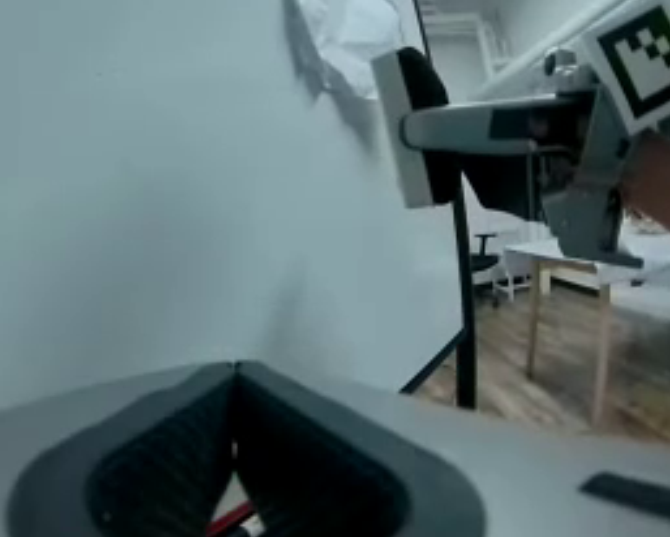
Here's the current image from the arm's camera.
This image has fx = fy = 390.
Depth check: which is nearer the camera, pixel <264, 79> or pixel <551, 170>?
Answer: pixel <551, 170>
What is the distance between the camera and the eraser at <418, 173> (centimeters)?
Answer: approximately 25.7 centimetres
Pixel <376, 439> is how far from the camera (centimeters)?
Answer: approximately 7.9 centimetres
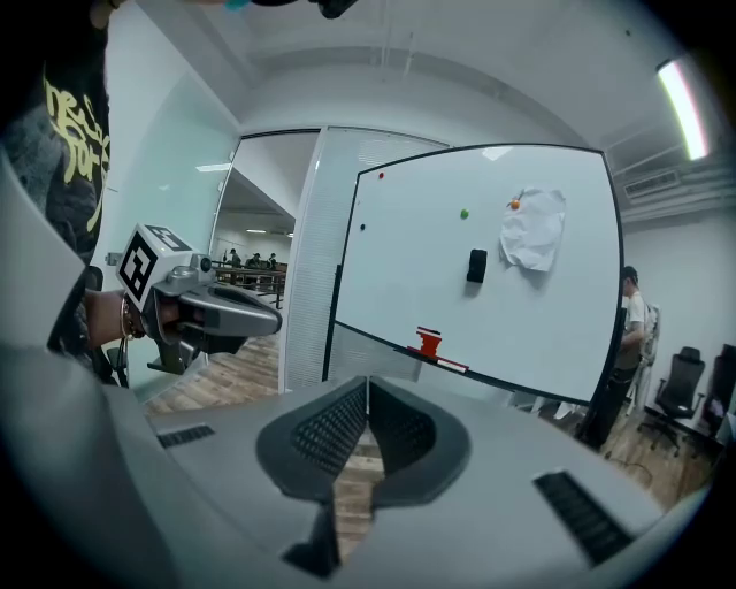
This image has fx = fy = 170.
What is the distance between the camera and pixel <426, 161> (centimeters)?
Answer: approximately 67.7 centimetres
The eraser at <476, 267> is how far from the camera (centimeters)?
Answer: approximately 51.7 centimetres
